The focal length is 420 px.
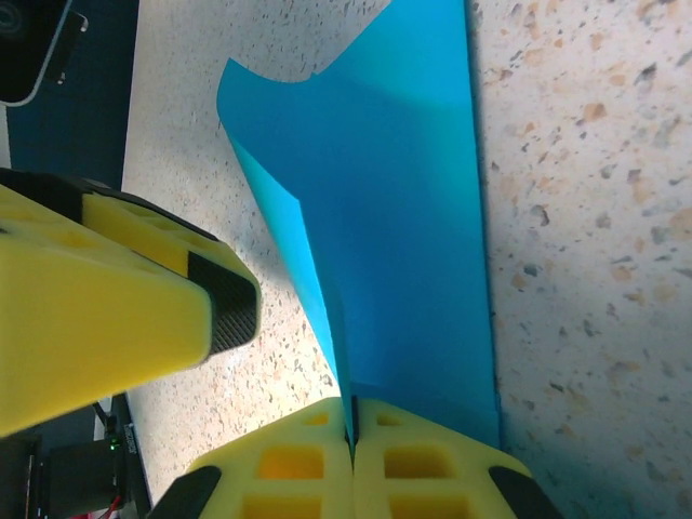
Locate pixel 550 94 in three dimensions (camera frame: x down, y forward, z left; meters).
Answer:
(-0.032, 0.080, -0.039)

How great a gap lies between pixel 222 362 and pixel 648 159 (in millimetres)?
202

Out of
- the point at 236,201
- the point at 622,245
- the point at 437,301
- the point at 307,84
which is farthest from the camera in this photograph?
the point at 236,201

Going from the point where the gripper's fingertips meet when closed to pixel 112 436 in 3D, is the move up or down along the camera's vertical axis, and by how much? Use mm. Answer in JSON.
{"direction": "down", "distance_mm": 140}

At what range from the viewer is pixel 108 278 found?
75 mm

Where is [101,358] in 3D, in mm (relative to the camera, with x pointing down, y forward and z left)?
(17, 75, 44)

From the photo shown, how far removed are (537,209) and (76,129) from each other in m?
0.629

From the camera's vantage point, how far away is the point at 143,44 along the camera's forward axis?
1.584 feet

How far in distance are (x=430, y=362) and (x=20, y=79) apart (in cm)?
13.4

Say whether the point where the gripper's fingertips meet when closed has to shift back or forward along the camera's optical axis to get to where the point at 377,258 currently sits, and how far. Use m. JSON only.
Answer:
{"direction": "forward", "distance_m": 0.020}

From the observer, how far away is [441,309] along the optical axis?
9.6 centimetres

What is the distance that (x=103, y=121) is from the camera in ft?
1.816

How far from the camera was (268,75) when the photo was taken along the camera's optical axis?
7.39 inches

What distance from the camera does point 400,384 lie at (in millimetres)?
104

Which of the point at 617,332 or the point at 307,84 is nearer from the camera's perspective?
the point at 617,332

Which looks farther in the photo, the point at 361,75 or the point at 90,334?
the point at 361,75

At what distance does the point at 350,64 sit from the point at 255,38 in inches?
3.89

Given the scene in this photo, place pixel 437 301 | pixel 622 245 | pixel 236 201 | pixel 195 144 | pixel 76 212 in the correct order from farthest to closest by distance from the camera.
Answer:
1. pixel 195 144
2. pixel 236 201
3. pixel 76 212
4. pixel 437 301
5. pixel 622 245

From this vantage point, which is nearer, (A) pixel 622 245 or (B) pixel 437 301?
(A) pixel 622 245

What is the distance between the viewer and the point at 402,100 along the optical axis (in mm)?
108

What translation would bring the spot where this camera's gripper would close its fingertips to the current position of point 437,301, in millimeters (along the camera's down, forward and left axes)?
(-26, 4, -19)

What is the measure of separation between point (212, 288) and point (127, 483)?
1.242 ft

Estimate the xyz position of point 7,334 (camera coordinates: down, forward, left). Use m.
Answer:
(0.011, 0.067, 0.055)

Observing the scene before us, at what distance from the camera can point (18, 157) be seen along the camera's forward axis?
0.532 m

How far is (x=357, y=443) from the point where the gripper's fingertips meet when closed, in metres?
0.025

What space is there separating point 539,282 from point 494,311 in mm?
12

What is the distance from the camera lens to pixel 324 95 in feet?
0.448
